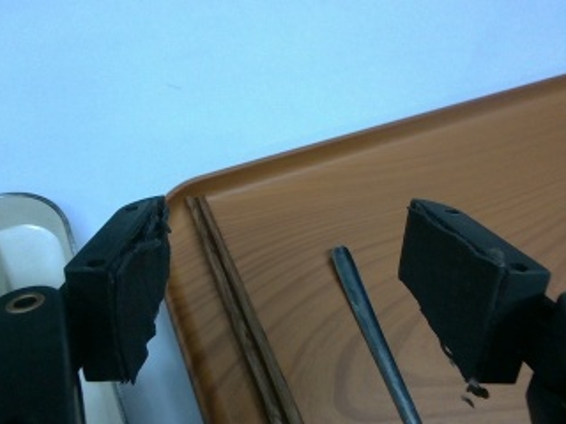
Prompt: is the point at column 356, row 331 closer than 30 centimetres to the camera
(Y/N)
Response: Y

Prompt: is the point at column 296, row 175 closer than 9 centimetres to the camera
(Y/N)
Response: N

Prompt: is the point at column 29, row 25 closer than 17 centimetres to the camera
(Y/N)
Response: N

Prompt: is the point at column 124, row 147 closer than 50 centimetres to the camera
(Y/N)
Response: Y

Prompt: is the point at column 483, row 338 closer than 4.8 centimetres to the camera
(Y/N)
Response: N

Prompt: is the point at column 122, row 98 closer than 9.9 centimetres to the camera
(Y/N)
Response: N

